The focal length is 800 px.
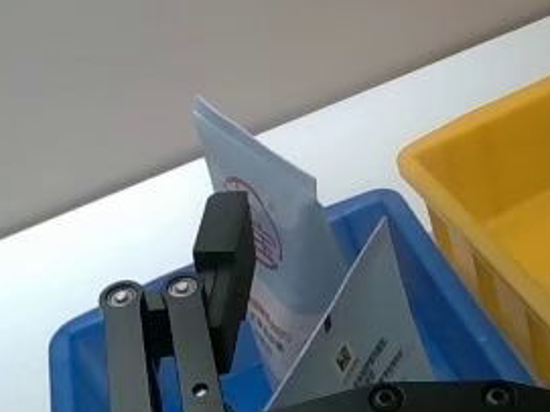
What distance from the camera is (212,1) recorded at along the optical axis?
0.561m

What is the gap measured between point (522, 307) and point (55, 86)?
369mm

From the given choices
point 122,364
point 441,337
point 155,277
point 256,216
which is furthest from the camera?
point 155,277

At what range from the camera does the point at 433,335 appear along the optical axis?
360 millimetres

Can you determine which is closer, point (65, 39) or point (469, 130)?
point (469, 130)

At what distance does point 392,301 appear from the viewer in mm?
219

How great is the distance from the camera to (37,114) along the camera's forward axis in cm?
58.1

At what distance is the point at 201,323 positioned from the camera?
0.157 m

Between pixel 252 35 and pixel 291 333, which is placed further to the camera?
pixel 252 35

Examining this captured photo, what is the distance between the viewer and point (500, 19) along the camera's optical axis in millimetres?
624

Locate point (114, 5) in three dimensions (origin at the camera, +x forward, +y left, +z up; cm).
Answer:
(54.7, 10.7, 13.5)

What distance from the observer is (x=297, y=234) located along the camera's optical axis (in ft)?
0.877

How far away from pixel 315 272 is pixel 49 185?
0.383 meters

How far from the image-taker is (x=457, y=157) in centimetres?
42.1

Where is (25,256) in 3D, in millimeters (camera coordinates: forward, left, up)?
(573, 163, -32)

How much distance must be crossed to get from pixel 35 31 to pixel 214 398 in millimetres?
452

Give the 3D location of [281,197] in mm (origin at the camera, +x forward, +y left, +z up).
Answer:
(263, -3, 3)

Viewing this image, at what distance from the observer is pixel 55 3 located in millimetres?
538

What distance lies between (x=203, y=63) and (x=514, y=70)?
23.0 centimetres

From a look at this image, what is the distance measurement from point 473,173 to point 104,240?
0.261 meters

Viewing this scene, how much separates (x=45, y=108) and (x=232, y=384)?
0.858ft

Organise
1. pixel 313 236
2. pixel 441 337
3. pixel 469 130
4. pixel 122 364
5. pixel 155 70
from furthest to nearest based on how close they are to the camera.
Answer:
pixel 155 70 > pixel 469 130 > pixel 441 337 > pixel 313 236 > pixel 122 364

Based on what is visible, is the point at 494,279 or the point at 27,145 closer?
the point at 494,279
